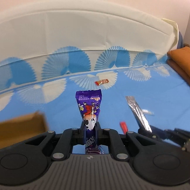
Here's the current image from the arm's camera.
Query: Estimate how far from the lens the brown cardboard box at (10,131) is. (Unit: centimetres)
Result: It's about 26.2 cm away.
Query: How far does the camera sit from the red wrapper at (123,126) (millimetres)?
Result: Roughly 412 mm.
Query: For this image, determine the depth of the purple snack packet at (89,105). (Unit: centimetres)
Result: Roughly 13.8 cm from the viewpoint.
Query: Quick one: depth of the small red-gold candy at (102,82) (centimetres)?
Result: Maybe 58.2 cm.
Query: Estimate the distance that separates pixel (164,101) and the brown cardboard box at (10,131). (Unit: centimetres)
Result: It comes to 73.1 cm.
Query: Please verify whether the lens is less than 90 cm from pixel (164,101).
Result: yes
